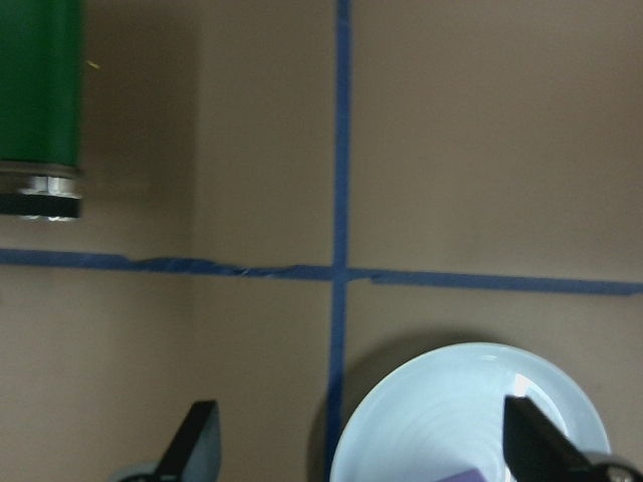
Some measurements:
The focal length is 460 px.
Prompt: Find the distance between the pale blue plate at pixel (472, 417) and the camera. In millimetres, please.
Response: 310 mm

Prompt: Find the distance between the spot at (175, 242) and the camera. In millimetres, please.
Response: 300 mm

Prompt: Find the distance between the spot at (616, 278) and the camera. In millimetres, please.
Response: 328 mm

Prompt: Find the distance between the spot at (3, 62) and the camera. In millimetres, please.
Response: 221 mm

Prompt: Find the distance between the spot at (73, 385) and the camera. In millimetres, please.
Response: 295 mm

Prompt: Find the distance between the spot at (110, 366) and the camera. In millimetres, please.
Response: 297 mm

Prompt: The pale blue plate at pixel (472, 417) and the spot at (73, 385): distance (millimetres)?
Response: 260 mm

